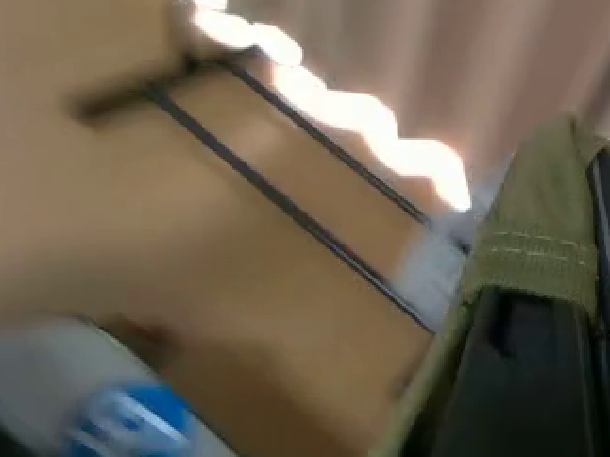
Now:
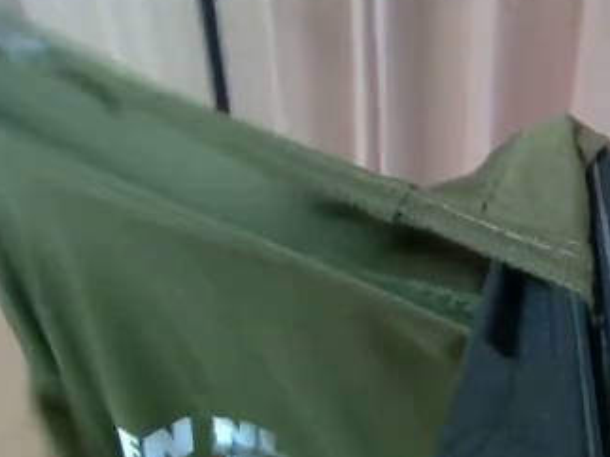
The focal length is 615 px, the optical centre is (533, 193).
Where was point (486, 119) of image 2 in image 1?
out of view
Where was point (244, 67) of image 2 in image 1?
out of view
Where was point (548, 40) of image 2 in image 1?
out of view
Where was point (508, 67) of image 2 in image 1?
out of view
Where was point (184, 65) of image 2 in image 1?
out of view
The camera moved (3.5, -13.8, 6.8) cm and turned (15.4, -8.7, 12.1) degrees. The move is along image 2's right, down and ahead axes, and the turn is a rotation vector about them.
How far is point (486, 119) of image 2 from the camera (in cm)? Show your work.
Match in image 1: out of view, so can't triangulate
Depth ≈ 83.2 cm
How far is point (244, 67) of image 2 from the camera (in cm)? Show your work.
Match in image 1: out of view, so can't triangulate
Depth ≈ 96.8 cm
